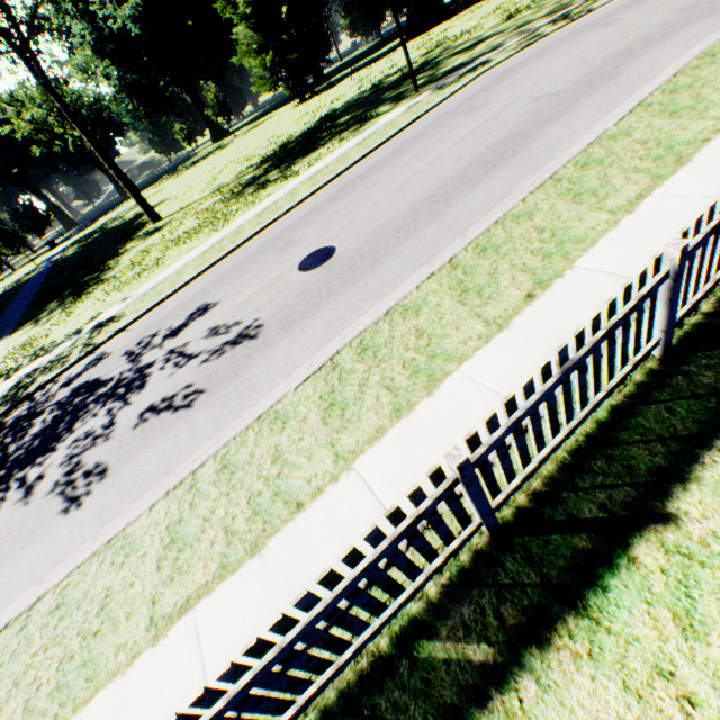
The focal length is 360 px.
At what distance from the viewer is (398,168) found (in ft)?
37.1

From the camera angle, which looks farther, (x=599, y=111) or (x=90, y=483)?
(x=599, y=111)

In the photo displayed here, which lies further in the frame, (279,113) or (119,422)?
(279,113)

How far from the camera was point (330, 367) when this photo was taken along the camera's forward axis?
18.7ft

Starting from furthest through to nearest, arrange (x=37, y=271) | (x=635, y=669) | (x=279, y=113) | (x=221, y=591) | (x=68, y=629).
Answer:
1. (x=279, y=113)
2. (x=37, y=271)
3. (x=68, y=629)
4. (x=221, y=591)
5. (x=635, y=669)

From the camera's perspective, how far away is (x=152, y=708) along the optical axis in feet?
11.0

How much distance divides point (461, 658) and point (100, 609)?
14.2 ft

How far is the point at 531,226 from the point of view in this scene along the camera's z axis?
5973 mm

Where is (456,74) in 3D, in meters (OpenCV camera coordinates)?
(4.46, -13.22, 16.69)

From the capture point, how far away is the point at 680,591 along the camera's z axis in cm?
249

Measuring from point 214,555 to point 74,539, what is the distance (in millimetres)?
3221

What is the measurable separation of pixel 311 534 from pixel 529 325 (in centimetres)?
360

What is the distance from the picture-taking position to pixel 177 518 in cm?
489

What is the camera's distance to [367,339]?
580 cm

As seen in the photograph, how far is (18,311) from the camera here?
26109 millimetres

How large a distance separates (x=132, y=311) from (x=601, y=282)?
45.8 feet

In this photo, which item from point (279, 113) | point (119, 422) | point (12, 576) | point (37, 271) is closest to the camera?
point (12, 576)

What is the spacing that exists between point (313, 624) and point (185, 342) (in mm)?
8223

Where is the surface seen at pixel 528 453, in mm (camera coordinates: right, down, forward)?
(1454, 812, 3111)

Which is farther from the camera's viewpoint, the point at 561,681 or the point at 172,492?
the point at 172,492

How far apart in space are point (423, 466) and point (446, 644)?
4.92 feet

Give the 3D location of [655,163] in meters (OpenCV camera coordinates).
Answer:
(4.68, -3.11, 5.70)

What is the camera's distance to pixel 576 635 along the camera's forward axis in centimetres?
256
